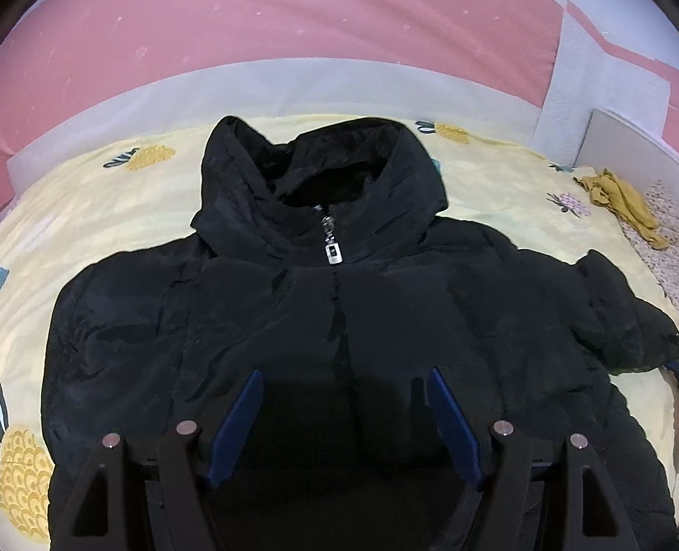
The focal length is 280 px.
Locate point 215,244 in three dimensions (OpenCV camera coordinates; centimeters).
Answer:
(-10.2, -2.7, 22.1)

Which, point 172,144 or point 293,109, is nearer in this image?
point 172,144

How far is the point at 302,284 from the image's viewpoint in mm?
174

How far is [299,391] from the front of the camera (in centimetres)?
12.7

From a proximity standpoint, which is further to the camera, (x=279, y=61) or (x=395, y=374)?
(x=279, y=61)

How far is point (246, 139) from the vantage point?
0.312m

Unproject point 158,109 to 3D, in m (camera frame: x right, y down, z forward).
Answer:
(-0.420, -0.396, 0.482)

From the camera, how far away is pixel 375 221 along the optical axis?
249 mm

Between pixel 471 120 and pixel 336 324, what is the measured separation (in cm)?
78.2

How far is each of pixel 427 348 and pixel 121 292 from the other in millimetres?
193

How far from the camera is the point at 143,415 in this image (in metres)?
0.103

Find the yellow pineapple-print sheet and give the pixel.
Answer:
(95, 218)

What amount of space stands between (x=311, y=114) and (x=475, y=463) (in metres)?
0.698

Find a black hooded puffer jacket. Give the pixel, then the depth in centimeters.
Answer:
[329, 310], 16.3 centimeters

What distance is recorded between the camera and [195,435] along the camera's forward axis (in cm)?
6.3

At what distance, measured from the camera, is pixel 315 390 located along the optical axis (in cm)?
12.8

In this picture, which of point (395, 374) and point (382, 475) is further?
point (395, 374)

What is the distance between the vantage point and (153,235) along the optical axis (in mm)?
293

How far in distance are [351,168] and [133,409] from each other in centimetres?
26.3
